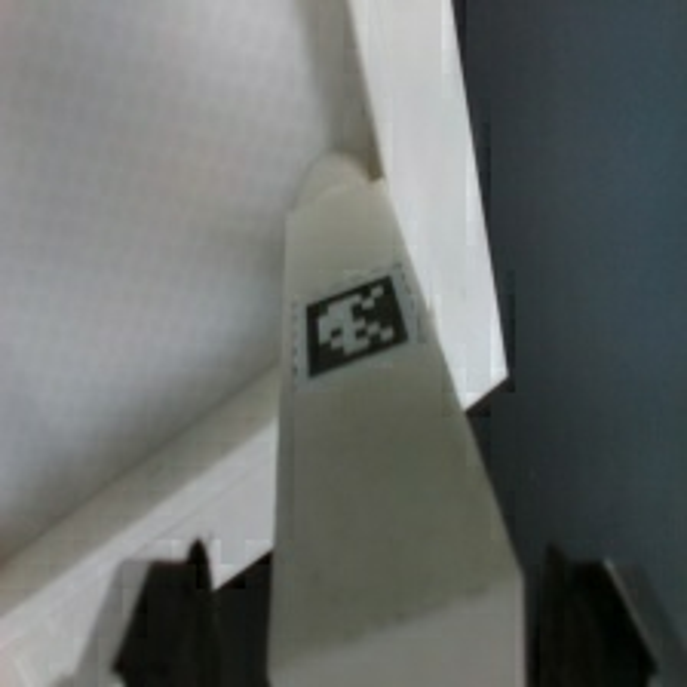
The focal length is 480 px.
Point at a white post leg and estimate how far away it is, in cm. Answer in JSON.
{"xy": [375, 461], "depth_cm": 8.1}
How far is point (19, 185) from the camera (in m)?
0.166
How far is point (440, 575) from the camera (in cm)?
6.7
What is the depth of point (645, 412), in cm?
22.4
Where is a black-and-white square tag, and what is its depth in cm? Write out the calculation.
Pixel: (357, 323)
Opposite edges: (309, 340), (401, 306)
Size in pixels = √((401 − 309)² + (340 − 306)²) = 98 px
Real size ≈ 2.1 cm
Depth = focal length × real size ÷ size in pixels = 480 × 2.1 ÷ 98 = 10.3 cm
